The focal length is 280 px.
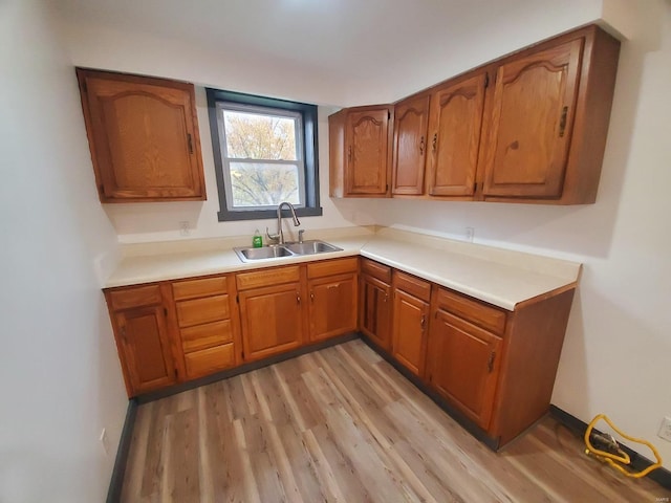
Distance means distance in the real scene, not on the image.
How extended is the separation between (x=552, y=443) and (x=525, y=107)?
1.87m

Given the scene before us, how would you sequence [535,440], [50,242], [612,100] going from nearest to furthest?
[50,242], [612,100], [535,440]

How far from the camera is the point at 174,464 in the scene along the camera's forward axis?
147 cm

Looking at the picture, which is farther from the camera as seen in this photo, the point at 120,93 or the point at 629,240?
the point at 120,93

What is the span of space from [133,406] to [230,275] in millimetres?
1026

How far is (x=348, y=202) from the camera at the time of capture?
2.93 meters

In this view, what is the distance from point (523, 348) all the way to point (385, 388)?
0.97 metres

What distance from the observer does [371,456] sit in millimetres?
1507

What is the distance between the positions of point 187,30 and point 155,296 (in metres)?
1.64

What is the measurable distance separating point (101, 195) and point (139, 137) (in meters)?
0.44

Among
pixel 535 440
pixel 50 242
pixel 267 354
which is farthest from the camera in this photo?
pixel 267 354

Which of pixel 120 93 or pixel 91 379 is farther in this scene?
pixel 120 93

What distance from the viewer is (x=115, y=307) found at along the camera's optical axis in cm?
165

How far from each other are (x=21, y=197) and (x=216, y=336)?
134 cm

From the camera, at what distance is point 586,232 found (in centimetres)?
150

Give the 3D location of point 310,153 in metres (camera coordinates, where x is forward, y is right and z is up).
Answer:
(2.69, -0.24, 0.95)

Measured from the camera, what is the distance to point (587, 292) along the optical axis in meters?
1.53

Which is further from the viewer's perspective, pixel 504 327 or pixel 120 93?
pixel 120 93

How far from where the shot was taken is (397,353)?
2.12m

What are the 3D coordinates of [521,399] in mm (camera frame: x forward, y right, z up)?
(1553, 1043, -831)

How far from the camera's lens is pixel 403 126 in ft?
7.24

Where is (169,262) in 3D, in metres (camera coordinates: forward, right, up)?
(1.99, -1.19, -0.08)

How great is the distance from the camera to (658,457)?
135cm
